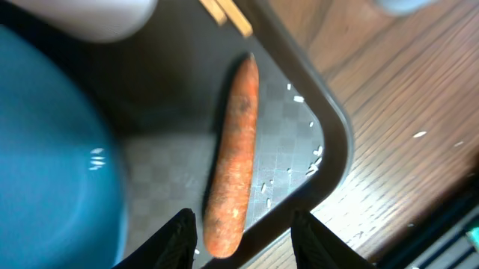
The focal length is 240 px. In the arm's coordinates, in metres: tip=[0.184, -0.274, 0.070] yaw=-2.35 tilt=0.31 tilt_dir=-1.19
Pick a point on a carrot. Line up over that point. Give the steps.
Carrot: pixel (227, 206)
Where the gripper would land: (228, 174)
Gap right in the picture ≈ 0.000 m
Gap up in the picture ≈ -0.020 m
Picture right, in the arm's axes = (cos(yaw), sin(yaw)) = (cos(-2.35), sin(-2.35)) = (-0.703, -0.711)
Picture up, in the arm's axes = (-sin(yaw), cos(yaw)) = (0.711, -0.703)
Move = gap right · picture right + gap up · picture up = 0.000 · (-0.703, -0.711) + (-0.020) · (0.711, -0.703) = (-0.014, 0.014) m
New position = tip + move = (0.184, -0.274) + (-0.014, 0.014) = (0.170, -0.260) m
Length of the move = √((-0.014)² + 0.014²) = 0.01980 m
Already lined up (within 0.02 m)? 0.01980 < 0.02, so yes
